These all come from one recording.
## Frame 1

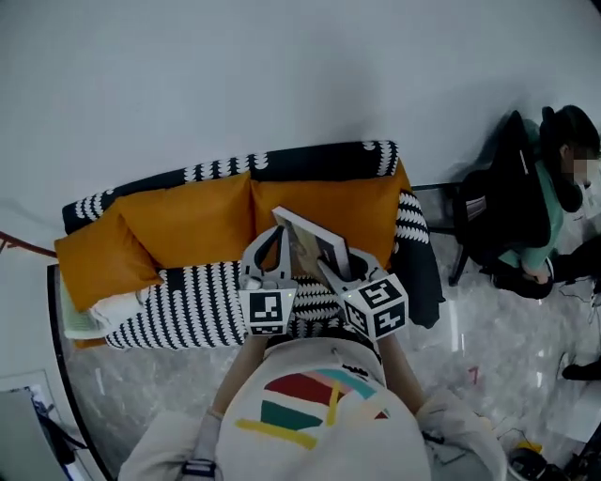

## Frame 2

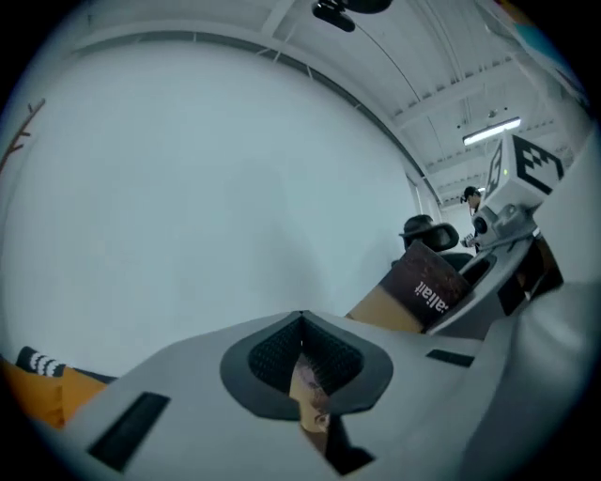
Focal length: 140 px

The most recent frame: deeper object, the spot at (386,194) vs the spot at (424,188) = spot at (424,188)
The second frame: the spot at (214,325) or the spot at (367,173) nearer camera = spot at (214,325)
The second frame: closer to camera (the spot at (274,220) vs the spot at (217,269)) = spot at (217,269)
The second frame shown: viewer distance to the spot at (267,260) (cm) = 49.5
